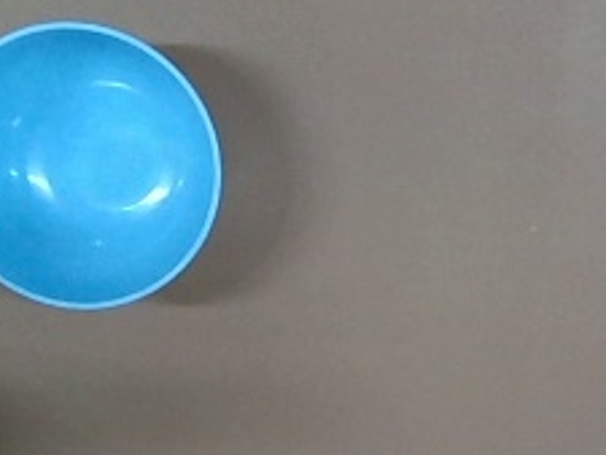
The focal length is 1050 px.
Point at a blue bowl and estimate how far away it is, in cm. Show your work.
Position in the image: (76, 173)
Endpoints: (76, 22), (76, 308)
Span in pixels = 308 − 22 = 286 px
Physical span ≈ 13.5 cm
Distance from the camera = focal length × physical span / span in pixels = 1050 × 13.5 / 286 = 49.6 cm
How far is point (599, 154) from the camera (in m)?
0.544
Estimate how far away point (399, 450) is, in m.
0.573
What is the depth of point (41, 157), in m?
0.526
